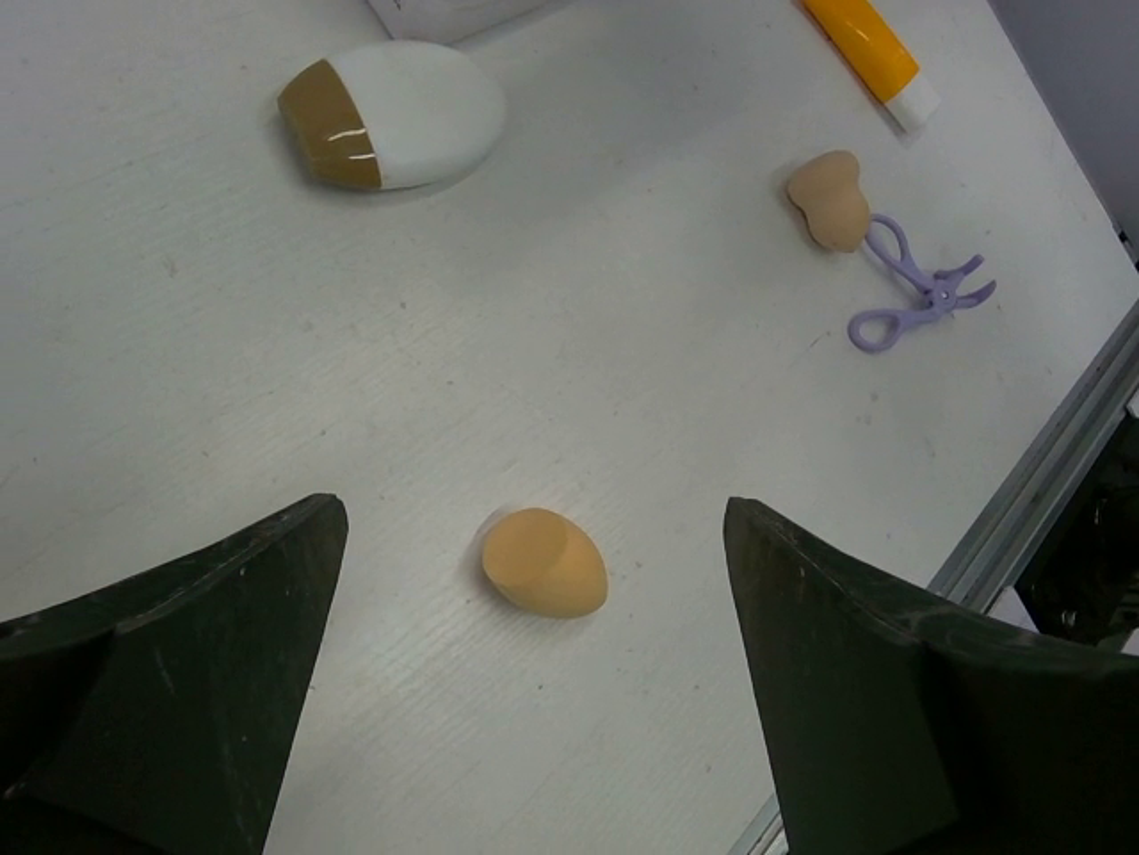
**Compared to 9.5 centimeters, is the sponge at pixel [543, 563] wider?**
No

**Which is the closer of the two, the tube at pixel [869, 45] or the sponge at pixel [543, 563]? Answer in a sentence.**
I'd say the sponge.

